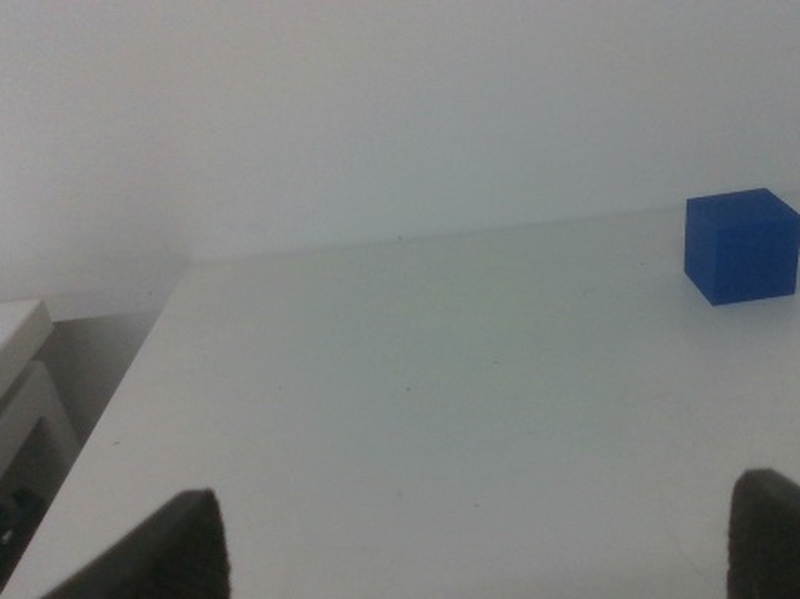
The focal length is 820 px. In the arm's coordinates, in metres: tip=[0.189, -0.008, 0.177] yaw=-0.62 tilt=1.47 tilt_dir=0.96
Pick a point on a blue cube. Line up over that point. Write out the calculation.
Blue cube: at (744, 227)
Where the gripper would land: below the image
Gap right in the image: about 0.152 m
Gap up in the image: about 0.360 m
Image right, in the arm's axes = (cos(yaw), sin(yaw)) = (cos(-0.62), sin(-0.62)) = (0.814, -0.581)
Image up, in the arm's axes = (-sin(yaw), cos(yaw)) = (0.581, 0.814)
Move = gap right * image right + gap up * image up = 0.152 * (0.814, -0.581) + 0.360 * (0.581, 0.814) = (0.333, 0.205) m
New position = tip + move = (0.189, -0.008) + (0.333, 0.205) = (0.522, 0.197) m
Length of the move = sqrt(0.333^2 + 0.205^2) = 0.391 m
Lined up before the move (within 0.02 m)? 0.391 >= 0.02, so no
